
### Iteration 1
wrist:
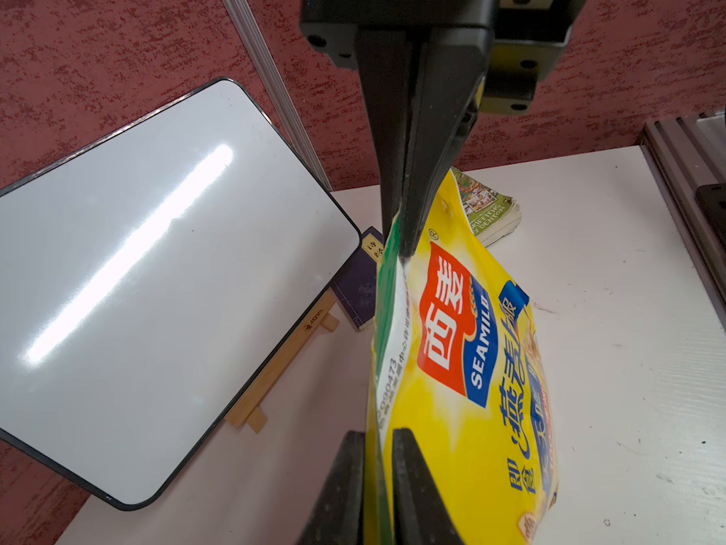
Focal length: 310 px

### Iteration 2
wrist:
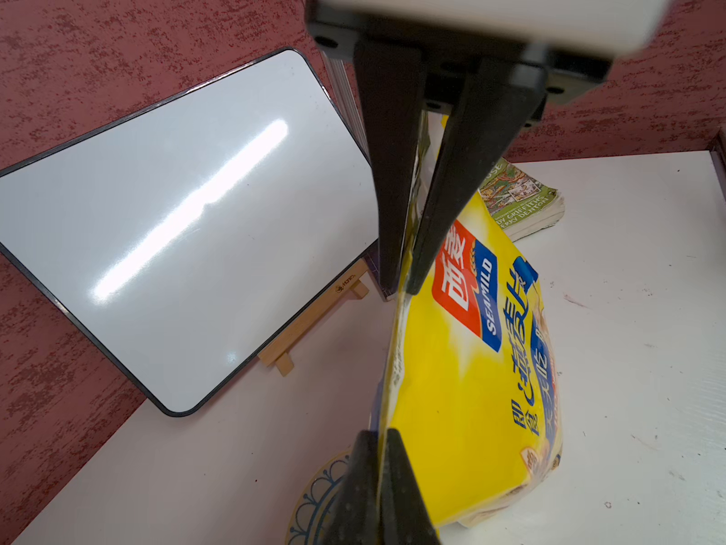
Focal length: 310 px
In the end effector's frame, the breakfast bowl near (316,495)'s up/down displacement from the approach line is 19.4 centimeters down.
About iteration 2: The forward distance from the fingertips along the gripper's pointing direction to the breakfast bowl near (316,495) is 9.1 centimeters.
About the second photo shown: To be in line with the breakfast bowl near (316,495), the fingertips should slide 5.4 centimeters to the left.
